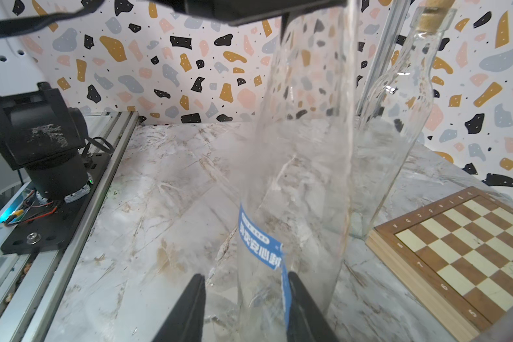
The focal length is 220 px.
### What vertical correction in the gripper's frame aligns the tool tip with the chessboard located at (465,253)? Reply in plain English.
For the arm to point straight at the chessboard located at (465,253), its up/down shift in the end effector's frame is 12.5cm down.

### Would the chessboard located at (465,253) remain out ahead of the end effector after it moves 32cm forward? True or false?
False

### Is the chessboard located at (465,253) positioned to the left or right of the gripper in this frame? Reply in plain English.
Measured against the claw, the chessboard located at (465,253) lies right.

